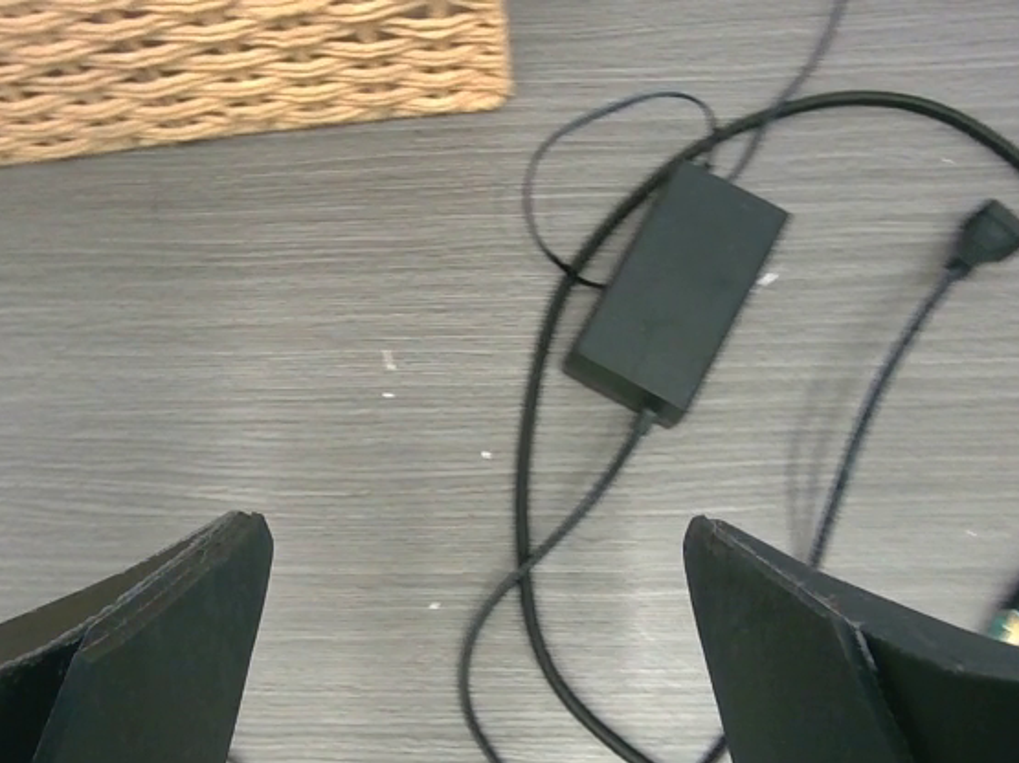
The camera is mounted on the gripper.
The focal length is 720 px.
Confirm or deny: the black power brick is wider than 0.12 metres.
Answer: no
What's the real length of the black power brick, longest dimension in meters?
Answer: approx. 0.108 metres
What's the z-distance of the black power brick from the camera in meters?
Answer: approx. 0.303 metres
